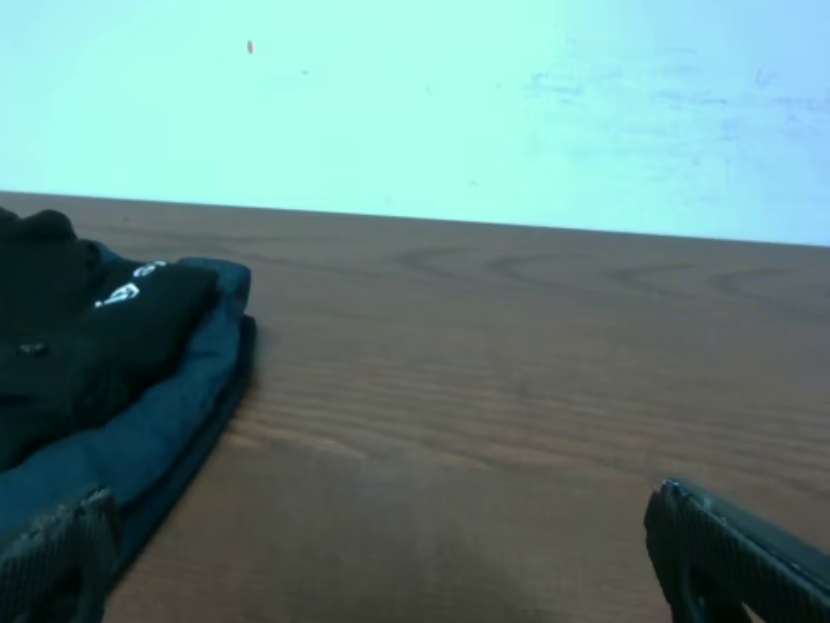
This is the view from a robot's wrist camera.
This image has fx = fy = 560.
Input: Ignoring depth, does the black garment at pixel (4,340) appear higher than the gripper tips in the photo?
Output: yes
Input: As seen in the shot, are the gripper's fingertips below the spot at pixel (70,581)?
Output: no
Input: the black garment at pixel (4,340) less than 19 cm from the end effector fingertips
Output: no
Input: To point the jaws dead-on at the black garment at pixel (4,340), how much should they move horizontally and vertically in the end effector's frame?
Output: left by 18.0 cm; down by 5.5 cm
